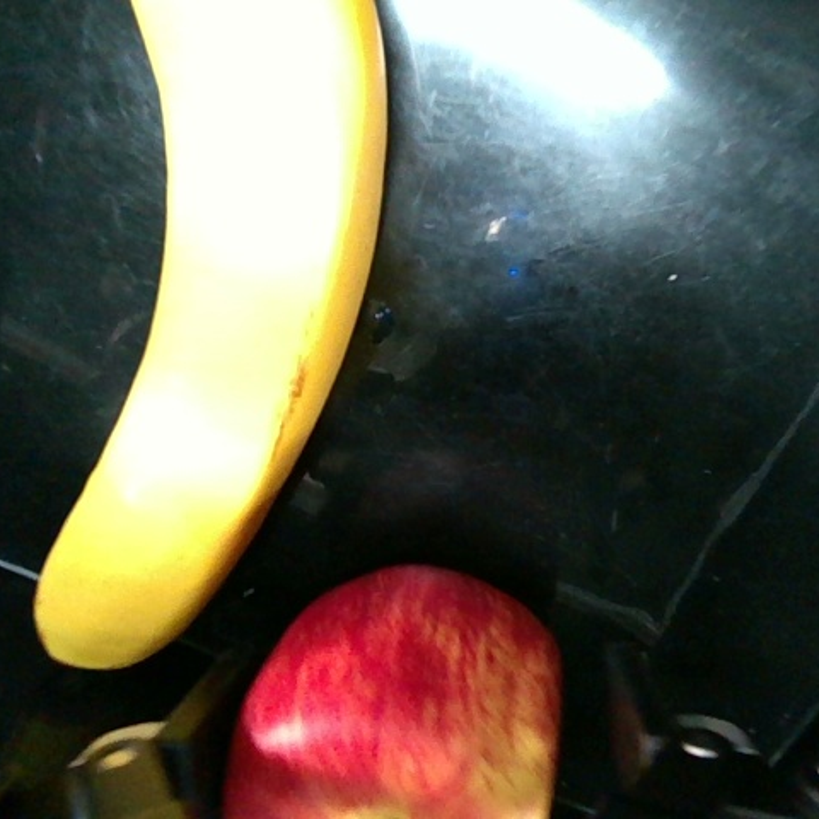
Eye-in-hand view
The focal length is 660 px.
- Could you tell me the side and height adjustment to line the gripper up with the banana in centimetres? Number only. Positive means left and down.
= 2.2, -12.0
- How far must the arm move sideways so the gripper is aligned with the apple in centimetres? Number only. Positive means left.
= 0.3
